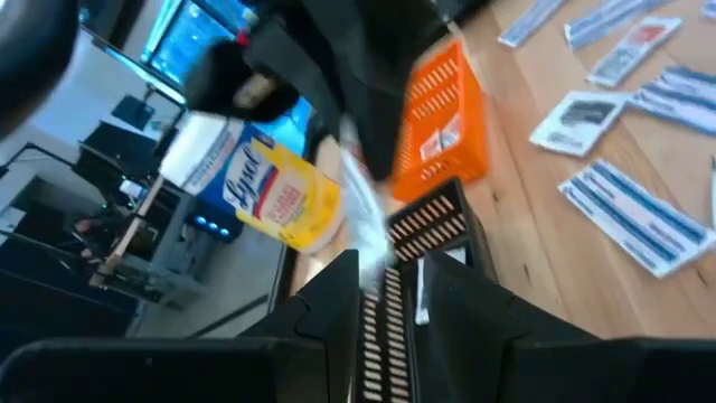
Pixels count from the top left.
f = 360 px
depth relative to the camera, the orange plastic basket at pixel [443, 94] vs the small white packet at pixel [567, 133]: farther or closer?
Farther

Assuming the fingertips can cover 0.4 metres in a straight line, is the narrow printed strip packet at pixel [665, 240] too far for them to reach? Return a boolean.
False

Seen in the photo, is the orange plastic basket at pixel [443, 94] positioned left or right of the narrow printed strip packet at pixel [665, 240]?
Left

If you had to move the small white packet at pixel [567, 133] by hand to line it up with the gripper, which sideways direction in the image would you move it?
Left

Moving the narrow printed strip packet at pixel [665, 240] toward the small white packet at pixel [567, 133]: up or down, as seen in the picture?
Up

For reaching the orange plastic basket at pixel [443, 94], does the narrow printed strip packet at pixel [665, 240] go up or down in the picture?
Up

